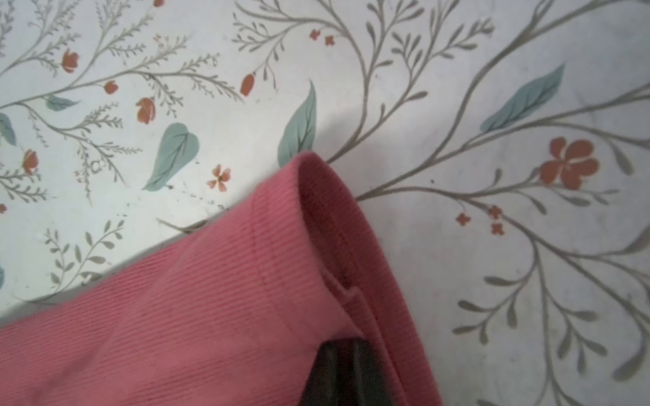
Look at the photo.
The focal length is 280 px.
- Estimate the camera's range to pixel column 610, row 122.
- 77 millimetres.
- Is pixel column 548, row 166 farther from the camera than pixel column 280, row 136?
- No.
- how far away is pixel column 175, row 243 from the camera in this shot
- 123 millimetres.
